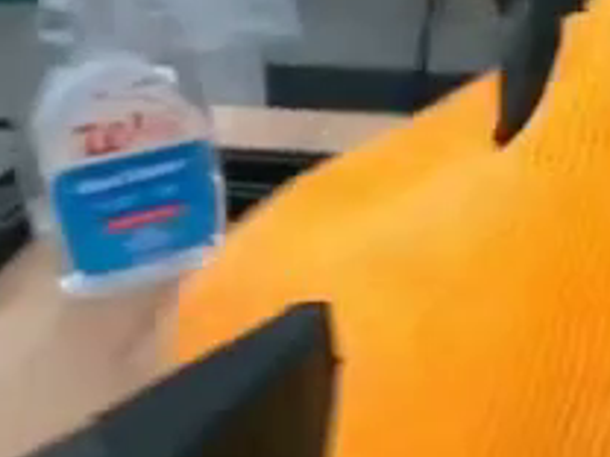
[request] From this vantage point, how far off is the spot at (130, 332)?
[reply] Looks like 60.8 cm.
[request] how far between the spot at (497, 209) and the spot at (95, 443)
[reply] Around 7.8 cm.
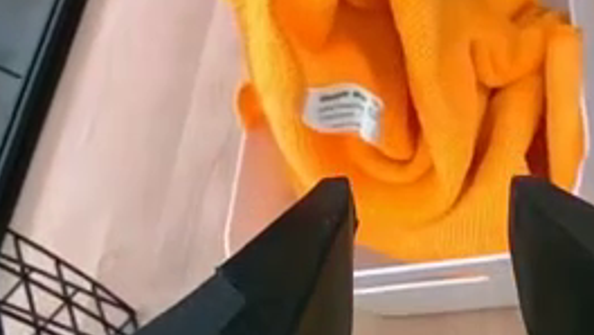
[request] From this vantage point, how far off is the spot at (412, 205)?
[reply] Looks like 26.6 cm.
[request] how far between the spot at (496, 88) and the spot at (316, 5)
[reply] Around 7.2 cm.
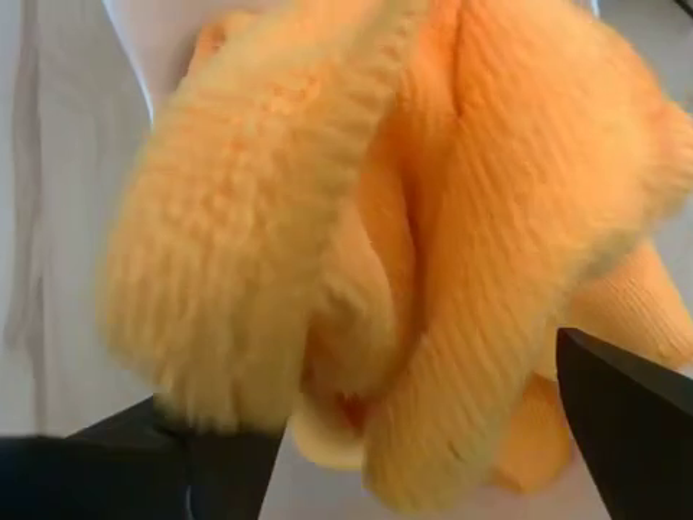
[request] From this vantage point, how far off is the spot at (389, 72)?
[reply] Looks like 7.1 cm.
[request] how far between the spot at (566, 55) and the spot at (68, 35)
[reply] Around 20.5 cm.
